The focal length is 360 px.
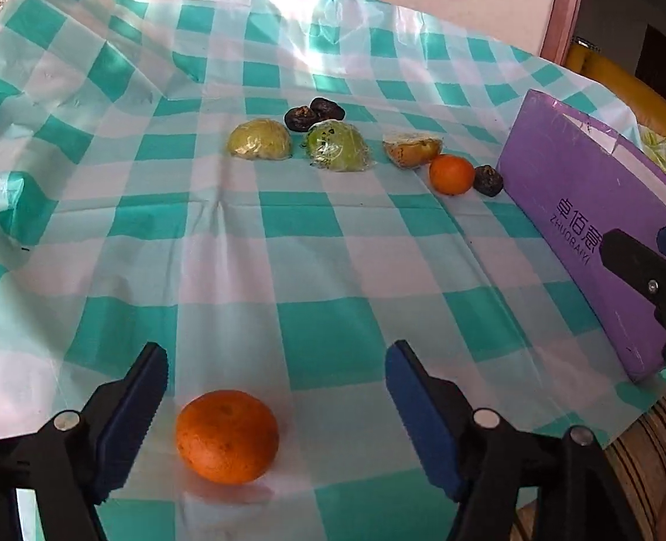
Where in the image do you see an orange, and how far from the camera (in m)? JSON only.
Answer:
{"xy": [227, 436], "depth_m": 0.119}

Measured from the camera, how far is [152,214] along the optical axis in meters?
0.238

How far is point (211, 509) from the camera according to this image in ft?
0.378

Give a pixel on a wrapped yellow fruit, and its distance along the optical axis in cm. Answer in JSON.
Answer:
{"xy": [412, 147], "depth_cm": 32.4}

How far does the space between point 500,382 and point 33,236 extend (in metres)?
0.330

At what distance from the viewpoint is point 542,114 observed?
0.305 m

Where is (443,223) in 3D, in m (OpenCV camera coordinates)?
(0.096, -0.039, 0.301)

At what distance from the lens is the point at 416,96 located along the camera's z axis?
558 millimetres

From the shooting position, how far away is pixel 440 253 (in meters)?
0.272

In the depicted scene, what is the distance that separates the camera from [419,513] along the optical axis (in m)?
0.132

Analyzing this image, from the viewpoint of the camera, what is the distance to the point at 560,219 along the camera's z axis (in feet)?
0.976

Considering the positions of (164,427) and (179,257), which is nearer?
(164,427)

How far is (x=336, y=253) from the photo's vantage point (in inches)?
9.77

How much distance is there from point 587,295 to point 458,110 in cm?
41.3

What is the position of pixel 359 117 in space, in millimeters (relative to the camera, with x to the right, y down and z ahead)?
(39, -198, 445)

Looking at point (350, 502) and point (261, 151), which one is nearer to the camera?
point (350, 502)

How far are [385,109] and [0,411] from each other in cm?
54.3

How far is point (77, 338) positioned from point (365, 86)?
0.556 m

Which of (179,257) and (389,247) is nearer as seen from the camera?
(179,257)
